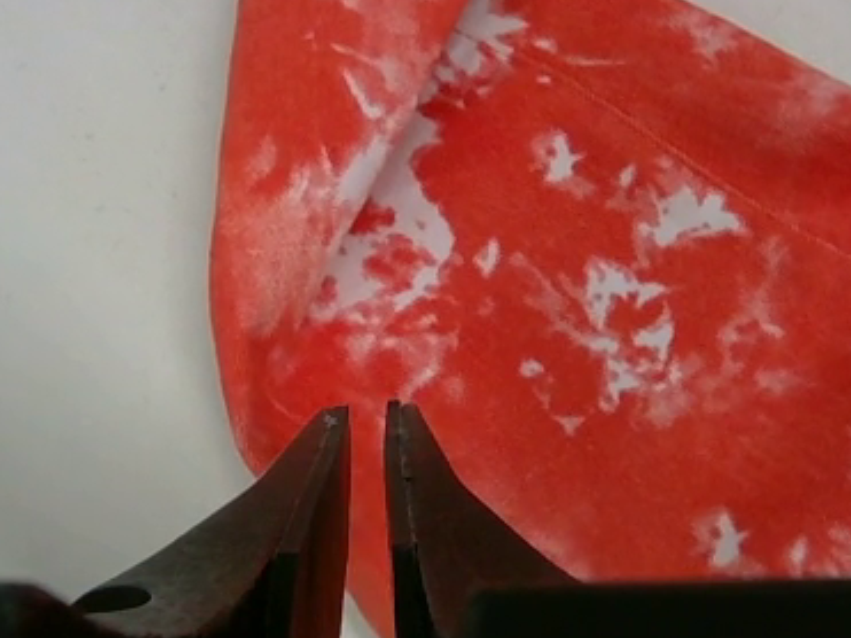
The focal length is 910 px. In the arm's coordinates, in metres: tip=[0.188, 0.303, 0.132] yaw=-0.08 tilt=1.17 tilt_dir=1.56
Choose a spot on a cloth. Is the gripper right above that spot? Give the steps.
Cloth: pixel (723, 317)
Where the gripper would land: (448, 488)
Error right in the image ≈ 0.075 m
Error up in the image ≈ 0.041 m
Image right, in the arm's axes = (cos(yaw), sin(yaw)) = (cos(-0.08), sin(-0.08)) = (0.997, -0.080)
Image up, in the arm's axes = (-sin(yaw), cos(yaw)) = (0.080, 0.997)
Move = error right × image right + error up × image up = 0.075 × (0.997, -0.080) + 0.041 × (0.080, 0.997) = (0.078, 0.035) m
Goal = tip + move = (0.188, 0.303) + (0.078, 0.035) = (0.266, 0.338) m
Length of the move = √(0.078² + 0.035²) = 0.085 m
Lined up (within 0.02 m)? 0.085 ≥ 0.02, so no
